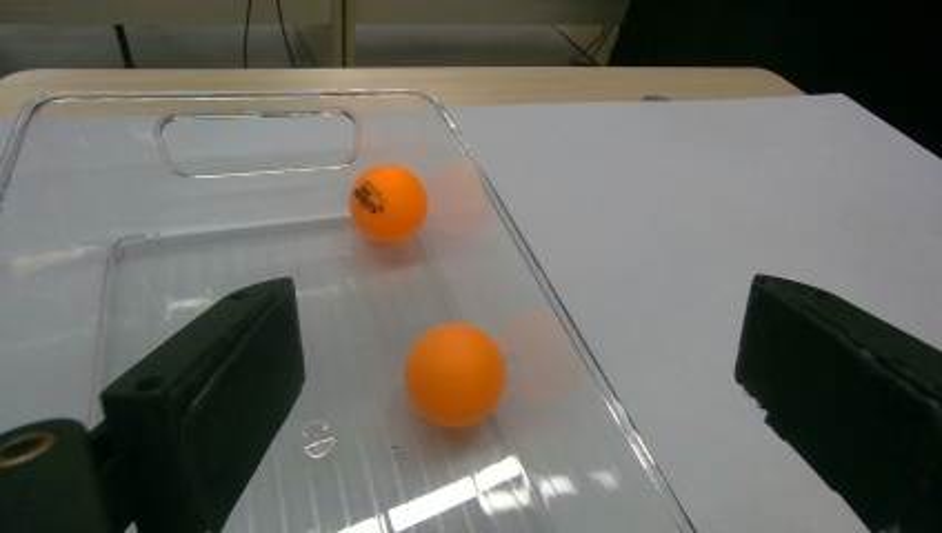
2 cm: is the orange ball at pixel column 456, row 371 wider than that? Yes or no?
yes

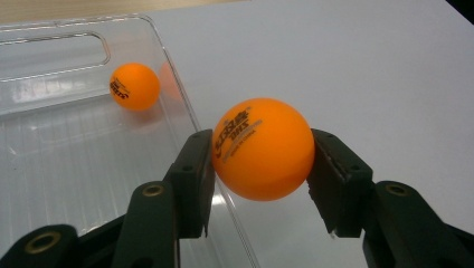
7 cm: is the ball at pixel column 133, row 78 wider than that? Yes or no?
no

